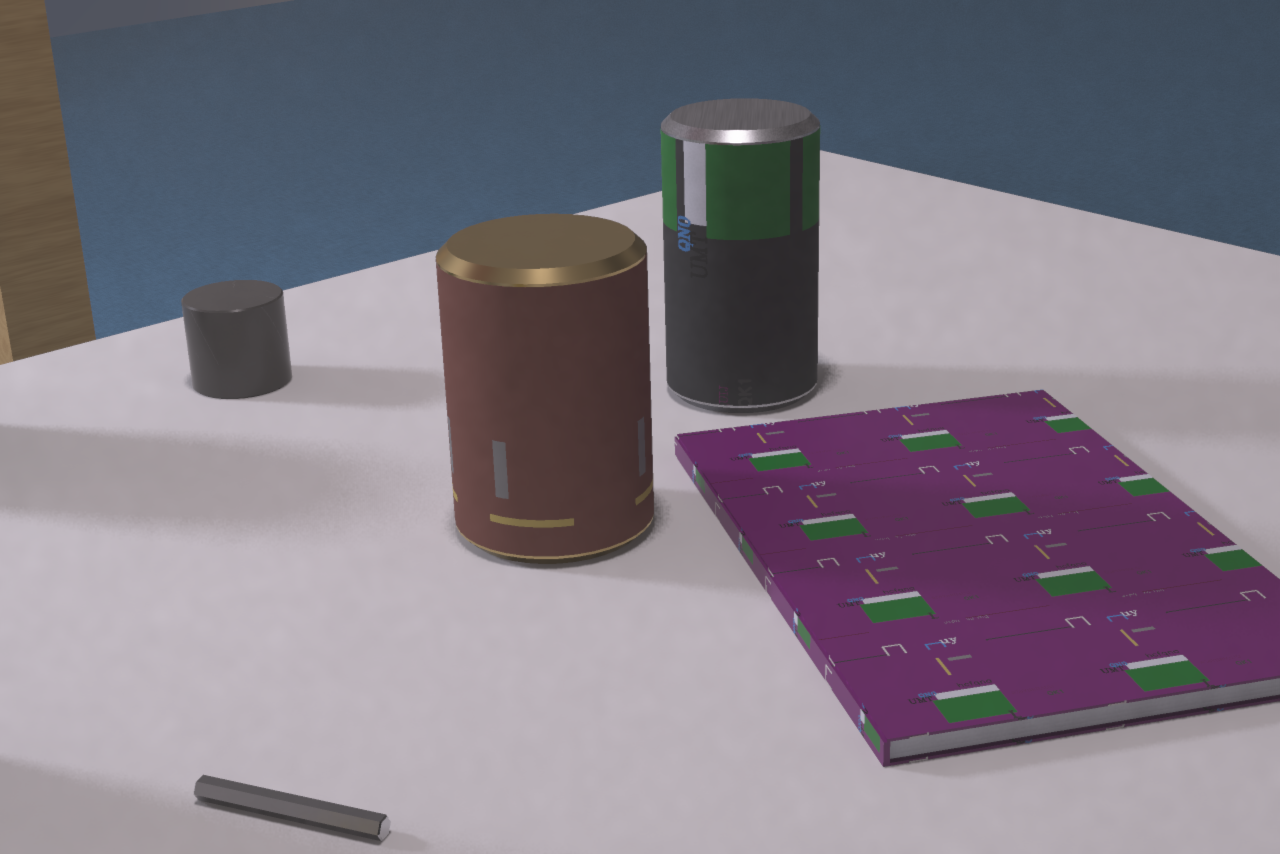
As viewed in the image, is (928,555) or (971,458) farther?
(971,458)

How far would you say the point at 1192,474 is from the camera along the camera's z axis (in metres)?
0.702

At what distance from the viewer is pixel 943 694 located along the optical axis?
54.1 centimetres

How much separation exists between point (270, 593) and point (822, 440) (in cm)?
22.5

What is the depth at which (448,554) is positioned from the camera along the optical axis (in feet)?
2.152

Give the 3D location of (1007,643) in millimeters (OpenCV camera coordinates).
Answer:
(115, 68, 567)

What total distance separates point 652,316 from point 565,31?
4.164m

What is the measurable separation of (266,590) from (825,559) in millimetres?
195

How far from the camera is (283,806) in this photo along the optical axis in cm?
50.4

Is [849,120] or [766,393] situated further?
[849,120]

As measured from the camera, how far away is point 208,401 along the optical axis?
0.801 metres

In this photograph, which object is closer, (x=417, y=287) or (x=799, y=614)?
(x=799, y=614)

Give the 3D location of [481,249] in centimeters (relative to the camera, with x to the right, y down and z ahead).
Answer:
(-5.5, -6.1, 62.6)

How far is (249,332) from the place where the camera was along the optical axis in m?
0.793

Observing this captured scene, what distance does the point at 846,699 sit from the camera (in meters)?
0.549

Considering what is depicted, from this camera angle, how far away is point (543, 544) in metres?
0.639

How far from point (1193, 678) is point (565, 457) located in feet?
0.717
